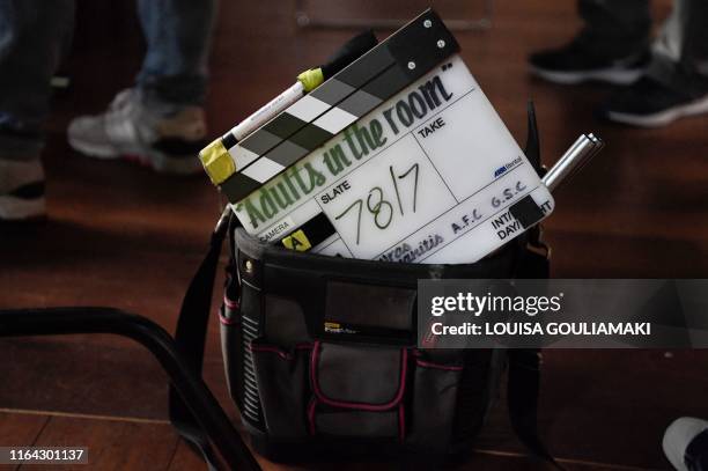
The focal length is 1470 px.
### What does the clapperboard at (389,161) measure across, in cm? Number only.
34.4

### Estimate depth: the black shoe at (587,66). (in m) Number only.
3.125

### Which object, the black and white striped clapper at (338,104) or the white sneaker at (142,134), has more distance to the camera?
white sneaker

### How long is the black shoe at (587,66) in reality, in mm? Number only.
248

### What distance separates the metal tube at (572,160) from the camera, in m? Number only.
1.728

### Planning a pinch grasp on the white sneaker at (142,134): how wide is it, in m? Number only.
0.122

